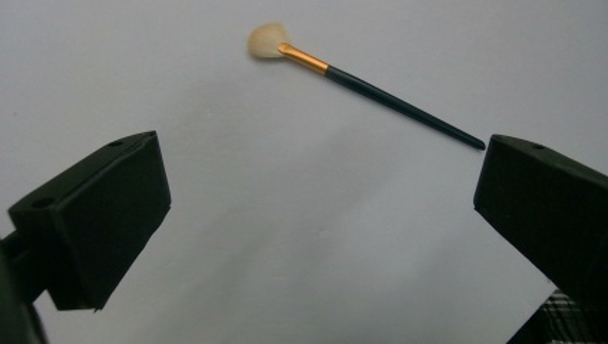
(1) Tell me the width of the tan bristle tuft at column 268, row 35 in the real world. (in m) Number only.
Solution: 0.027
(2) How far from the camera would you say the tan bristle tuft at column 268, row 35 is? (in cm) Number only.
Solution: 20.9
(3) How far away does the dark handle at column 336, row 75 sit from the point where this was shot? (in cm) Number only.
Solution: 19.9
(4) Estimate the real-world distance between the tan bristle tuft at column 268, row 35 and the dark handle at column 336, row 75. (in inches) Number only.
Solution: 2.2
